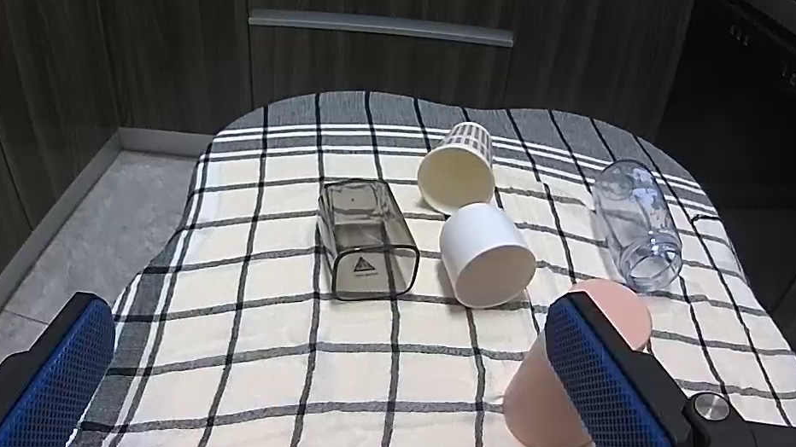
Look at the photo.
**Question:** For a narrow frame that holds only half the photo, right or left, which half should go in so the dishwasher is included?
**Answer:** right

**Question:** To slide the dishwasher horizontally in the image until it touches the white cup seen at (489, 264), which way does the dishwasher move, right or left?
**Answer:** left

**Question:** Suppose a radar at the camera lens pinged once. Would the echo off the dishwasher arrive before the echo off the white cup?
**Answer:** no

